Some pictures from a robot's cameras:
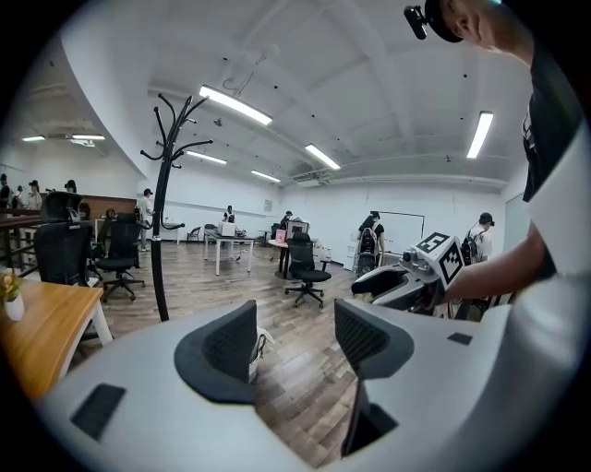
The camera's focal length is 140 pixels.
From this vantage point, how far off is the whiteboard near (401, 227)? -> The whiteboard near (401, 227) sits about 2.68m away.
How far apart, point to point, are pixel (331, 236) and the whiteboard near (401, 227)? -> My estimate is 2.27m.
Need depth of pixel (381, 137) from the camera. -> 2.70m or so.
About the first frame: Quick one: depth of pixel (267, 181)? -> It's 6.16m away.
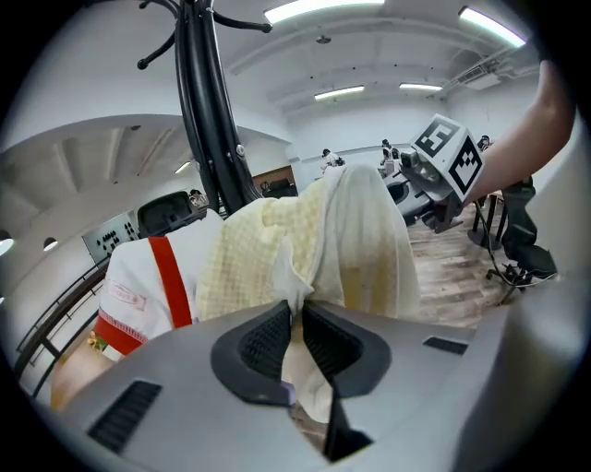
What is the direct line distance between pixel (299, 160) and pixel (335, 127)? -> 1.68m
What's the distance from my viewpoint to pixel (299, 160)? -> It's 4.56m away.
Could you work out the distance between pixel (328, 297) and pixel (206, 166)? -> I'd say 0.17m.
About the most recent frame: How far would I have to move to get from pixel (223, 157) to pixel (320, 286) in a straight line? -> Approximately 0.15m.
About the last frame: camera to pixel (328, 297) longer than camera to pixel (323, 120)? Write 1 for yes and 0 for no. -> 0
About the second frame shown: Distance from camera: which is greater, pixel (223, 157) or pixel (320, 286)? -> Pixel (223, 157), by depth.
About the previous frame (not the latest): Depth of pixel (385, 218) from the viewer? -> Maybe 2.98m.
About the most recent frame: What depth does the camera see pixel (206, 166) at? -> Maybe 0.12m.
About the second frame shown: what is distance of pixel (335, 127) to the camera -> 3.64m, roughly.
